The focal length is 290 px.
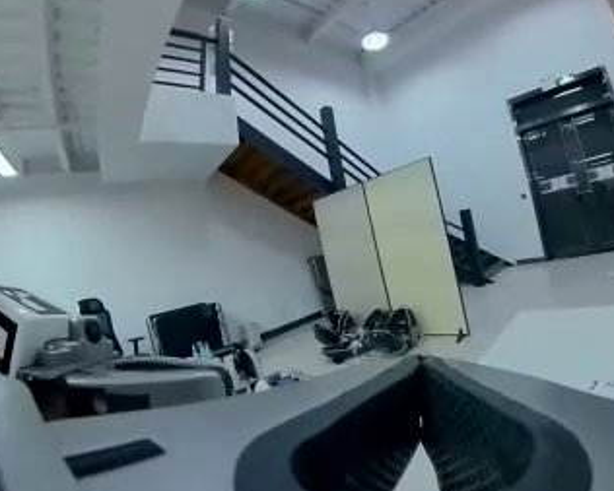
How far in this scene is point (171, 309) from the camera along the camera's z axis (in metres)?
4.06

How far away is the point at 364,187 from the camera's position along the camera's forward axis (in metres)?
3.20

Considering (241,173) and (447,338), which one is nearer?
(447,338)

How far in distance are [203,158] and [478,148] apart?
478.4cm

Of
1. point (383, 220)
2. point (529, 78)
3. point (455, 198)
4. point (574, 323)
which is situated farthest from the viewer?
point (455, 198)

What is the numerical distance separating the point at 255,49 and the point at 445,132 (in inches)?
162.81

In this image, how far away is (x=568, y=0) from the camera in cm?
271.3

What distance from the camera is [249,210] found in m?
4.90

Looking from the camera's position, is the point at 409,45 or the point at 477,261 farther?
the point at 409,45

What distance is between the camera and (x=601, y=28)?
2.40 m

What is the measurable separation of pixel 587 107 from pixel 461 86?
8.489ft

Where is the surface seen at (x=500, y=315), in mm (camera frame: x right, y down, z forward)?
(2060, 842, 2724)

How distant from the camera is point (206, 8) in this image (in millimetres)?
4691

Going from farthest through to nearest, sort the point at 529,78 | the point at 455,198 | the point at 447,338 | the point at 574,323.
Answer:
the point at 455,198 > the point at 529,78 > the point at 447,338 > the point at 574,323

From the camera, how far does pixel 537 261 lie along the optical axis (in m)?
4.26

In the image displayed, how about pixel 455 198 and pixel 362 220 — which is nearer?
pixel 362 220

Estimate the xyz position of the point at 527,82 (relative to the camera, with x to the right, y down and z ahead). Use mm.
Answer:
(3776, -3041, 3775)

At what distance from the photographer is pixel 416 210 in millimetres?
2714

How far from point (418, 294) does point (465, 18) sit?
19.198 ft

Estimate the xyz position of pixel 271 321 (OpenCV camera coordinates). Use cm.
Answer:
(-57.7, 115.5, 470.9)

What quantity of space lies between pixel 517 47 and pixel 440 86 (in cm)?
183.7

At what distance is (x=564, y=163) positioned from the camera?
3.58 meters

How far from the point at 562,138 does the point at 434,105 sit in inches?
111.07
